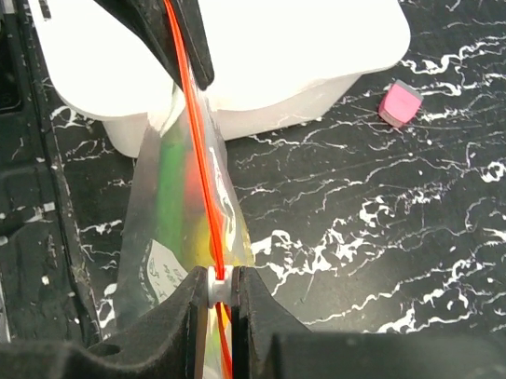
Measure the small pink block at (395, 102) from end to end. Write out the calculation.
Physical size ≈ 4.5 cm
Edge pixels: (384, 96), (415, 114)
Size in the image = sqrt((415 - 384)^2 + (114 - 96)^2) = 36 px
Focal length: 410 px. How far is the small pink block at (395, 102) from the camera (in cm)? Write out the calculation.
Distance from the camera = focal length * physical size / size in the image = 410 * 4.5 / 36 = 51.2 cm
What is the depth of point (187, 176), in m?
0.173
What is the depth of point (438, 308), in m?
0.462
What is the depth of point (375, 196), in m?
0.485
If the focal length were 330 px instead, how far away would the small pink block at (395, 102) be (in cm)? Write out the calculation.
Distance from the camera = focal length * physical size / size in the image = 330 * 4.5 / 36 = 41.2 cm
